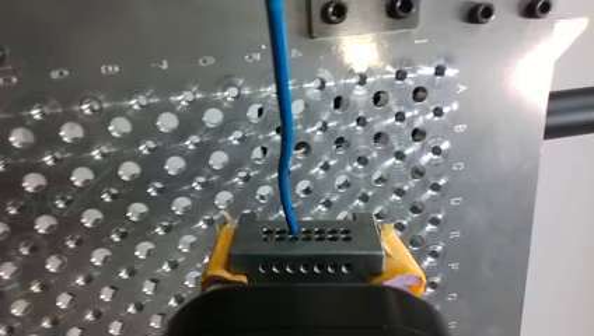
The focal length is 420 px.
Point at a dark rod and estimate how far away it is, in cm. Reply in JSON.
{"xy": [570, 112], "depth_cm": 25.9}
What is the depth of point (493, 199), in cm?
23.5
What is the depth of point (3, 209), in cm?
18.7
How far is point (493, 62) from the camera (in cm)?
21.0
